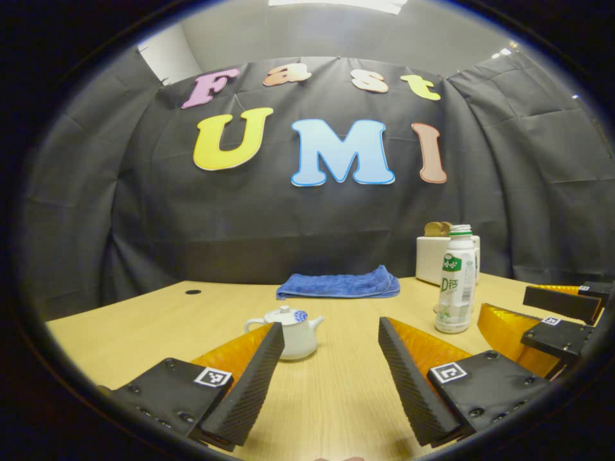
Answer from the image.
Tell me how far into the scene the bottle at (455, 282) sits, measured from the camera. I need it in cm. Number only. 25.5
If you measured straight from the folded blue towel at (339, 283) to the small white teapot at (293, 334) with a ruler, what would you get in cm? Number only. 35.9
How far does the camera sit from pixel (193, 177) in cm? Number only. 70.1
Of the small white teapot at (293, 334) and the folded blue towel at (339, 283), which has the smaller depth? small white teapot
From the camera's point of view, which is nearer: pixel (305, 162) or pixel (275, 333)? pixel (275, 333)
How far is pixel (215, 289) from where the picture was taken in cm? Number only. 63.9
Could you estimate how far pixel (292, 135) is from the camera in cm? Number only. 70.5
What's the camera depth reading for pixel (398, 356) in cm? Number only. 8.3
